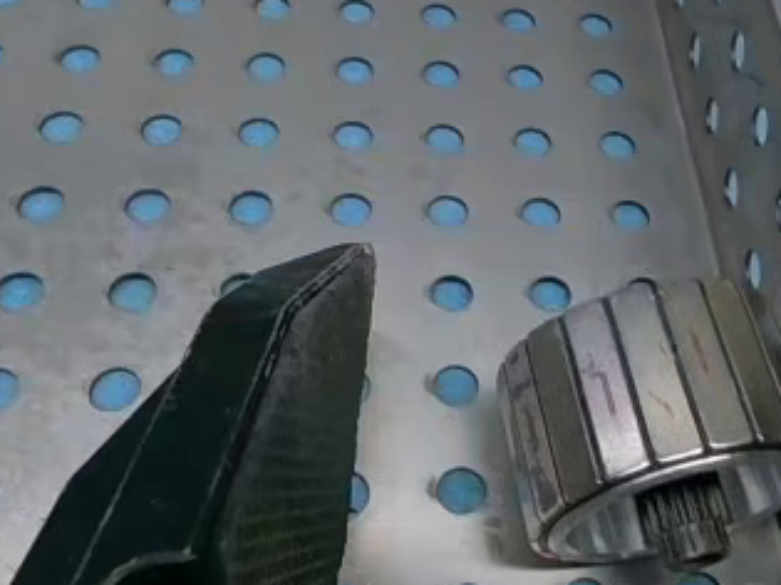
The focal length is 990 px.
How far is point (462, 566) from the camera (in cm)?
12.0
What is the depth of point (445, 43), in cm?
17.7
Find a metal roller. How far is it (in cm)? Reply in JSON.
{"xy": [660, 417], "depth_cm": 10.5}
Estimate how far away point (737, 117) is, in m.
0.147
